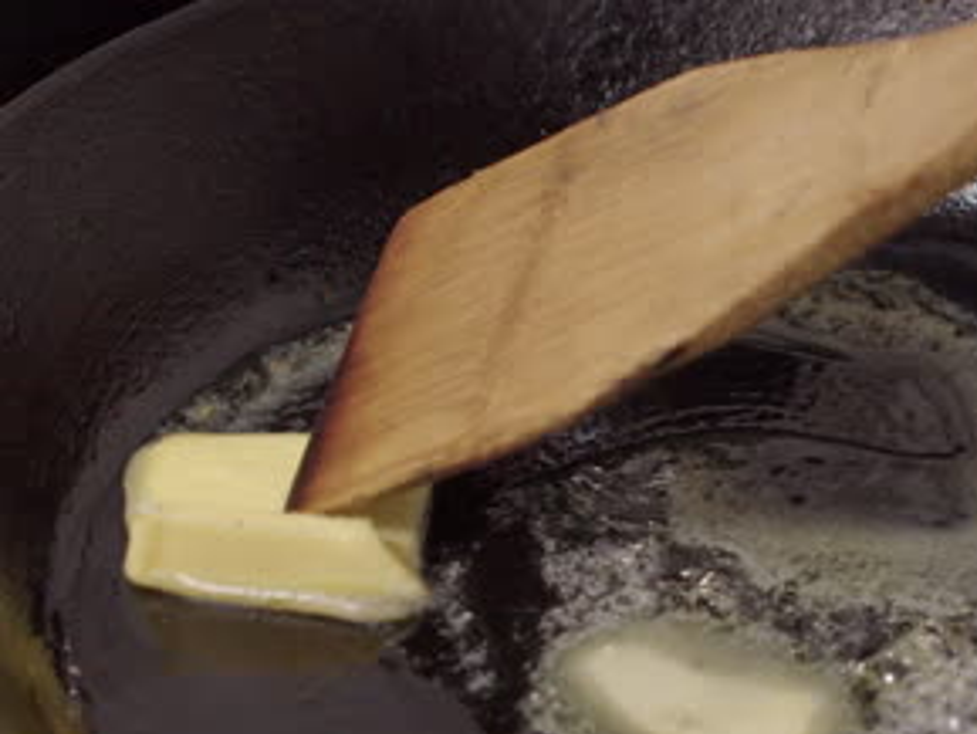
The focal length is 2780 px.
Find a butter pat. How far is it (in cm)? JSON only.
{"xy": [258, 539], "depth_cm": 36.2}
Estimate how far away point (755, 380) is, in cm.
40.4
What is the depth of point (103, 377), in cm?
40.3
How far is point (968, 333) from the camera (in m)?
0.415
